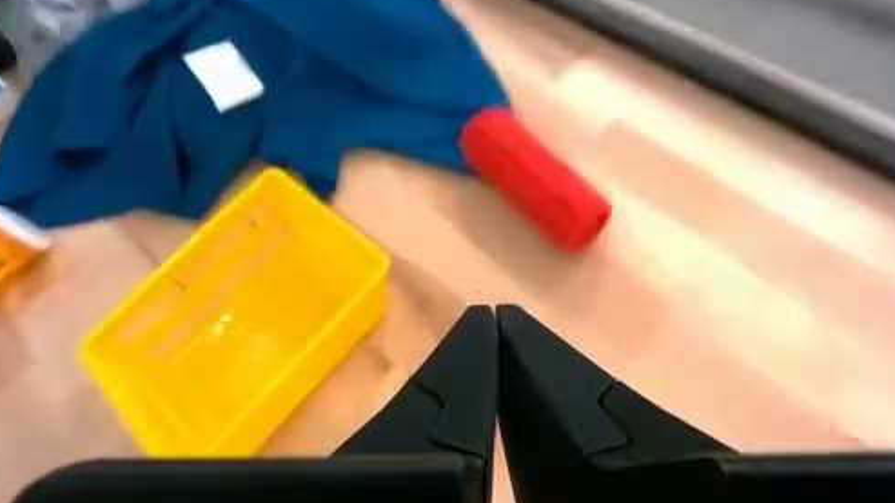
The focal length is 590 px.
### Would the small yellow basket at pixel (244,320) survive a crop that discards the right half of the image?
Yes.

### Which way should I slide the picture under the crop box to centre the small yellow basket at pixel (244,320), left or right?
Right.

